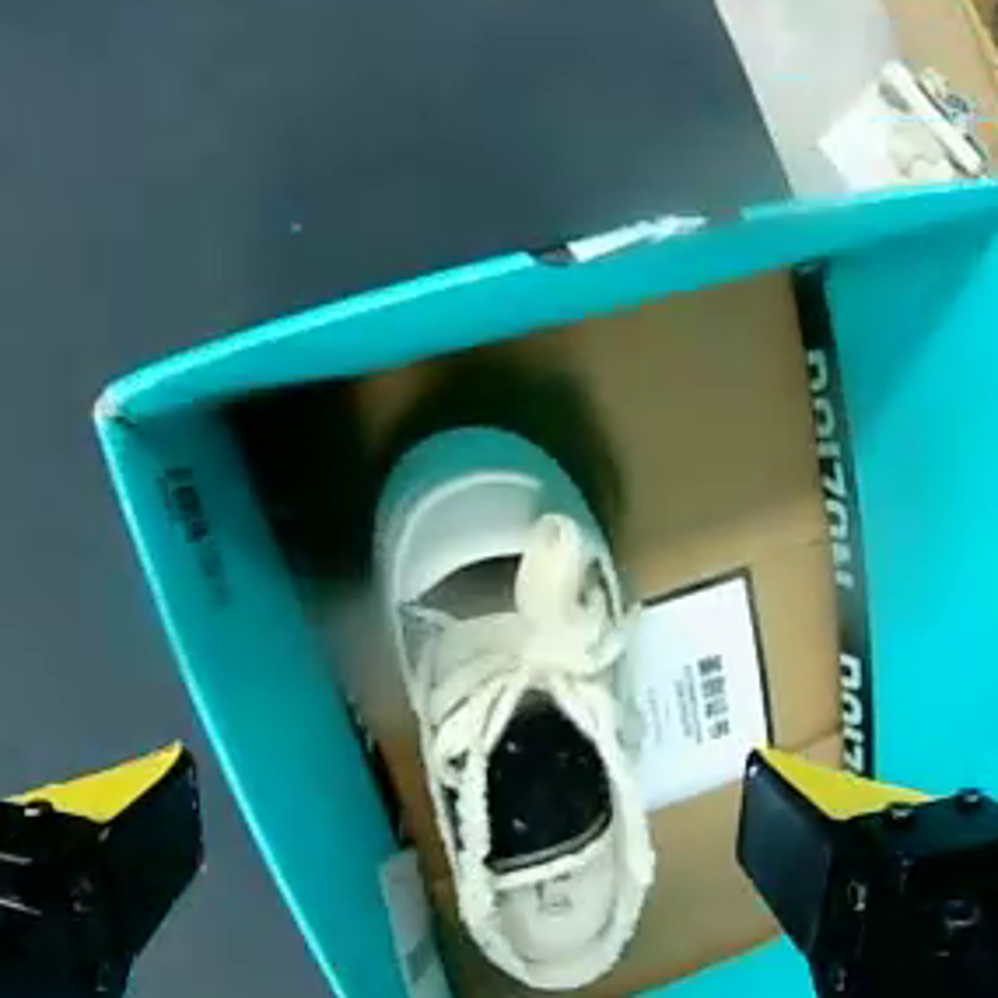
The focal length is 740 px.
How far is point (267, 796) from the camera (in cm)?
18.6
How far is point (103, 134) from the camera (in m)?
0.283
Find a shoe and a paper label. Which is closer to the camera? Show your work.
Shoe: pixel (509, 611), depth ≈ 27.2 cm
Paper label: pixel (695, 646), depth ≈ 35.1 cm
Comparison: 27.2 < 35.1
Answer: shoe
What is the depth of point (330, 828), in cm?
23.0
